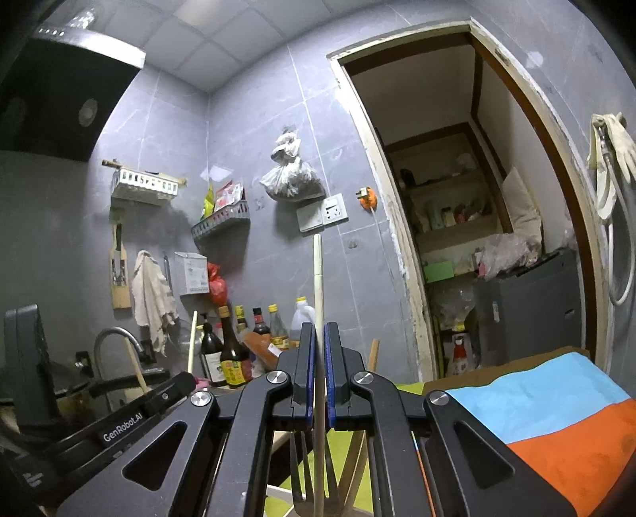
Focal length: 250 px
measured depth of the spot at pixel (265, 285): 88.9 centimetres
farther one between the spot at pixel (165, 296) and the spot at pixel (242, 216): the spot at pixel (242, 216)
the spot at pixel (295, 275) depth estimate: 83.3 centimetres
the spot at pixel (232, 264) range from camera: 96.9 centimetres
